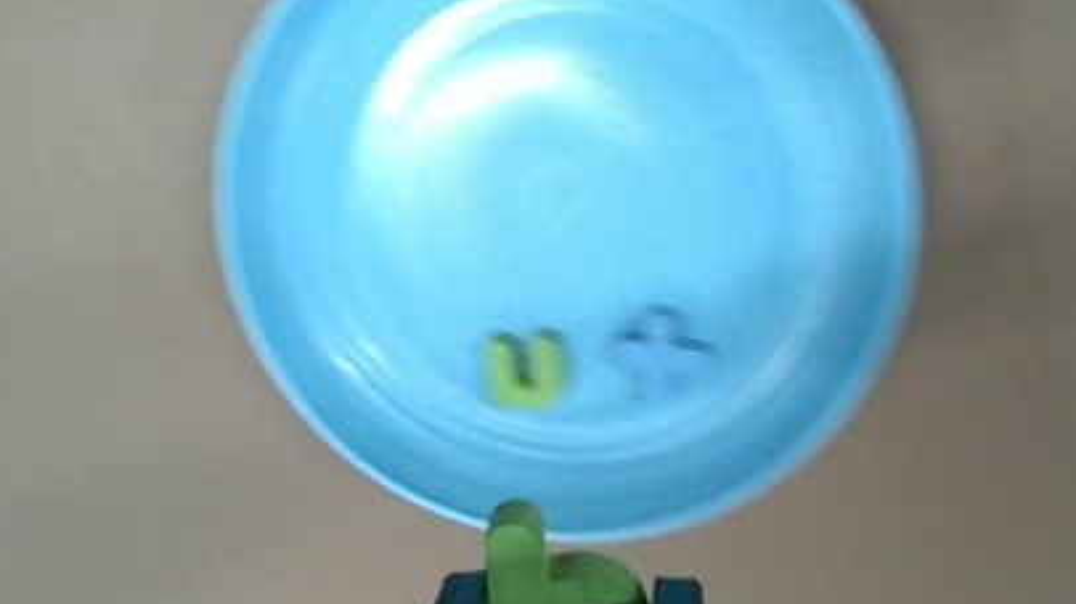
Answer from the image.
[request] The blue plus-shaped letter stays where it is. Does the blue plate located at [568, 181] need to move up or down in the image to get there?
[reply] down
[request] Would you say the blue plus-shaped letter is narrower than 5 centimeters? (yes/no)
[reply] Yes.
